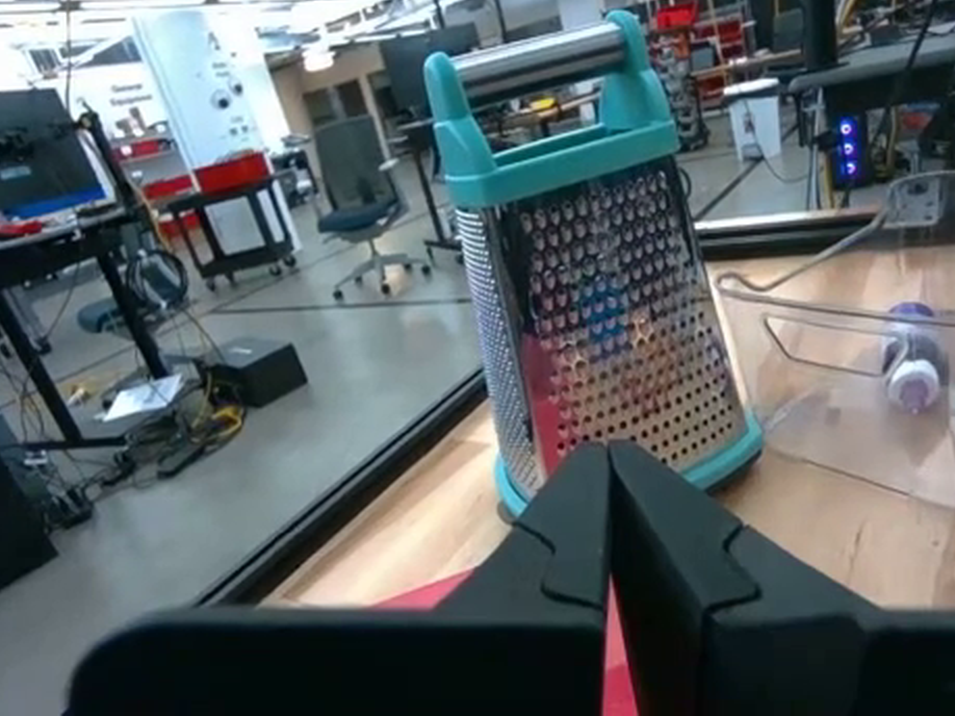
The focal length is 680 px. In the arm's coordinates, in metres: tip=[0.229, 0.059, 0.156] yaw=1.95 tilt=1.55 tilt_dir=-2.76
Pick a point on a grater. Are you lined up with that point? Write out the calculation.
Grater: pixel (604, 344)
Spot straight below the gripper: below the picture
Error right in the picture ≈ 0.003 m
Error up in the picture ≈ 0.216 m
Picture right, in the arm's axes = (cos(yaw), sin(yaw)) = (cos(1.95), sin(1.95)) = (-0.370, 0.929)
Picture up, in the arm's axes = (-sin(yaw), cos(yaw)) = (-0.929, -0.370)
Move = error right · picture right + error up · picture up = 0.003 · (-0.370, 0.929) + 0.216 · (-0.929, -0.370) = (-0.202, -0.077) m
Goal = tip + move = (0.229, 0.059) + (-0.202, -0.077) = (0.027, -0.018) m
Length of the move = √((-0.202)² + (-0.077)²) = 0.216 m
Lined up (within 0.02 m)? 0.216 ≥ 0.02, so no
